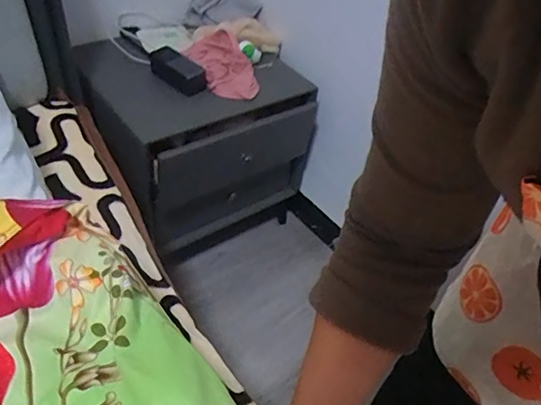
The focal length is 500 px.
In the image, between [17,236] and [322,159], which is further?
[322,159]

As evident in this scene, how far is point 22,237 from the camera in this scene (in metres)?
0.497

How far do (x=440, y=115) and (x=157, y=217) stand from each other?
903 mm

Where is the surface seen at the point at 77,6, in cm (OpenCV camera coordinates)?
(-39.4, -40.1, 102.6)

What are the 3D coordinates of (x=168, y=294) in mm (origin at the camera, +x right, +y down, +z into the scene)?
(-143, 130, 707)

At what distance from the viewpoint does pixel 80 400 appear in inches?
16.84

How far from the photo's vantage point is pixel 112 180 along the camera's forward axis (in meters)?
0.824

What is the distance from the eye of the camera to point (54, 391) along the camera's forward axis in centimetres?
44.3

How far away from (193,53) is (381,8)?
0.713 m

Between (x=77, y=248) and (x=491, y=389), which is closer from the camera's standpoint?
(x=77, y=248)

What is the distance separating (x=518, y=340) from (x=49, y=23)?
93.2cm

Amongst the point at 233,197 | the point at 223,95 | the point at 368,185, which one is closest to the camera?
the point at 368,185

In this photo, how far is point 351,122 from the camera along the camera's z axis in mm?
1522

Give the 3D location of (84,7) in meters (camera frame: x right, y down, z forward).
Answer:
(-0.388, -0.408, 1.049)

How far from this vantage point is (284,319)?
125.8cm

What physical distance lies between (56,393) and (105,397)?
0.047 metres

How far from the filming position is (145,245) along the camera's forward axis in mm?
747

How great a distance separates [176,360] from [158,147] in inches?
25.11

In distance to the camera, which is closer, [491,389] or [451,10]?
[451,10]

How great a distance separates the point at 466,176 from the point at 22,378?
430mm

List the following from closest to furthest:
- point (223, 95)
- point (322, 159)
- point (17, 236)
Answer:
point (17, 236) → point (223, 95) → point (322, 159)

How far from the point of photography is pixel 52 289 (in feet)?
1.660

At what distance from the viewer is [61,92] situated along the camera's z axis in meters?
0.955
